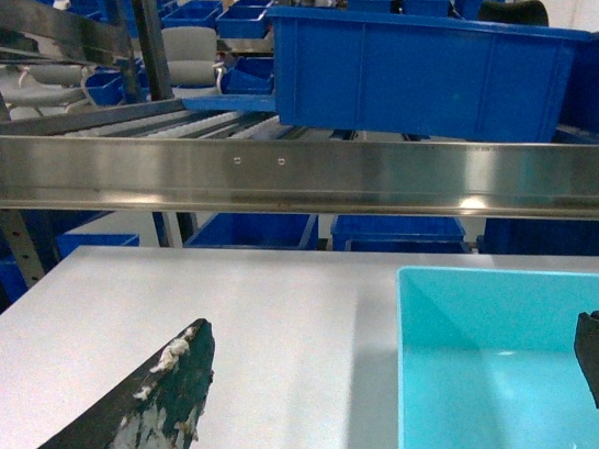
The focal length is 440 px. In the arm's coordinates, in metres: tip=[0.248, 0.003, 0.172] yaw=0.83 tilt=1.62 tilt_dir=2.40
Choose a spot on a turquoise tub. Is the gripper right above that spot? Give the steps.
Turquoise tub: pixel (498, 412)
Where the gripper would land: below the image
Gap right in the image ≈ 0.119 m
Gap up in the image ≈ 0.205 m
Image right, in the arm's axes = (cos(yaw), sin(yaw)) = (cos(0.83), sin(0.83)) = (0.675, 0.738)
Image up, in the arm's axes = (-sin(yaw), cos(yaw)) = (-0.738, 0.675)
Move = gap right · image right + gap up · image up = 0.119 · (0.675, 0.738) + 0.205 · (-0.738, 0.675) = (-0.071, 0.226) m
New position = tip + move = (0.248, 0.003) + (-0.071, 0.226) = (0.177, 0.229) m
Distance to move = √((-0.071)² + 0.226²) = 0.237 m
Lined up (within 0.02 m)? 0.237 ≥ 0.02, so no
